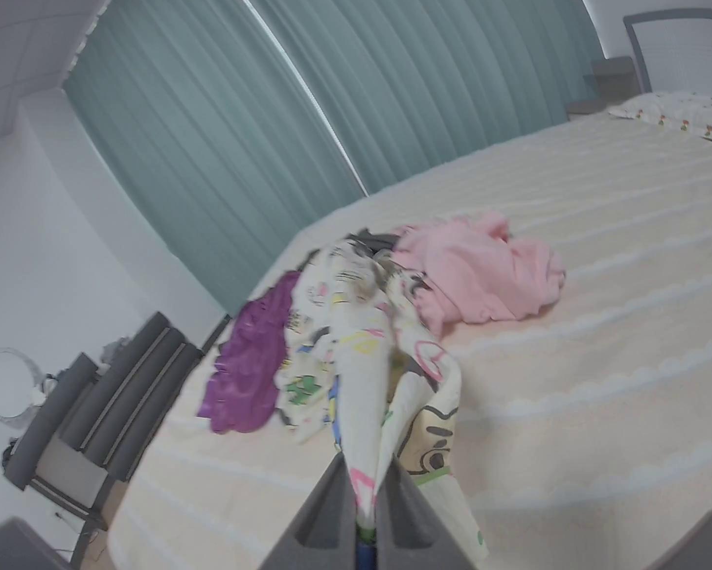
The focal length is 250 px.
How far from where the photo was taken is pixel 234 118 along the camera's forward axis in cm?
131.7

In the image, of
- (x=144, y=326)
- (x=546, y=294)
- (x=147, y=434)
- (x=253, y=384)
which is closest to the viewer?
(x=546, y=294)

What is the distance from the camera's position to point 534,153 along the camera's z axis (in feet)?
2.111

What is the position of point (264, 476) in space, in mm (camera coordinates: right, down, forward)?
(-109, 219, 234)

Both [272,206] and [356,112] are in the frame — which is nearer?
[356,112]

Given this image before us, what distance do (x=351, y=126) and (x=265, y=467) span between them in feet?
4.943

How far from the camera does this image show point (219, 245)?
1.854 metres

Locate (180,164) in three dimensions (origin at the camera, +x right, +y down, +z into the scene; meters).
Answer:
(-1.223, -0.881, 1.507)

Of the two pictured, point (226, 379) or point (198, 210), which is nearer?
point (226, 379)

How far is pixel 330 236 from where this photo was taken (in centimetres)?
91.0

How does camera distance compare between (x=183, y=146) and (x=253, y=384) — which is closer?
(x=253, y=384)

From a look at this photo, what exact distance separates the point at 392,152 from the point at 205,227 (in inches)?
56.78

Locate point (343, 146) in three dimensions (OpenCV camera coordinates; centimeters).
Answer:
(-6.8, -77.9, 135.1)

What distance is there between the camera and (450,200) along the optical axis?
62.2 cm

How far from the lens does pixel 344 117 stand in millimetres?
1264

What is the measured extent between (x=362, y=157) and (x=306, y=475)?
1484 millimetres

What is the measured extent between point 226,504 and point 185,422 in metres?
0.290

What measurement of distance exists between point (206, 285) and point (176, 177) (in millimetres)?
959

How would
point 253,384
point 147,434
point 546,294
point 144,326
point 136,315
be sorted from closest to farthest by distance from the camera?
point 546,294 < point 253,384 < point 147,434 < point 144,326 < point 136,315

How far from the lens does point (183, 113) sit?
1.301 m

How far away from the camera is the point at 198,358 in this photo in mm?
1834

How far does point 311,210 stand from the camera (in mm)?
1601

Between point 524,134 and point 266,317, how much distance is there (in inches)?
62.00
